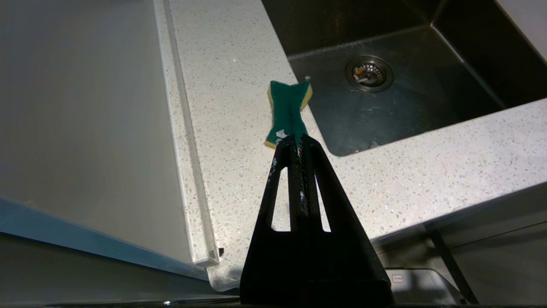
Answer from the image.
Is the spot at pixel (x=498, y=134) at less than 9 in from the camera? No.
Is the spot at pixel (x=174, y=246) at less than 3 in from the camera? No.
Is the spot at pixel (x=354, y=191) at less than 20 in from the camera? Yes.
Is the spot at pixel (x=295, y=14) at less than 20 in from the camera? No.
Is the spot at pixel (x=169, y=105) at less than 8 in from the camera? No.
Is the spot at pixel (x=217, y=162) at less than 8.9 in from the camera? No.
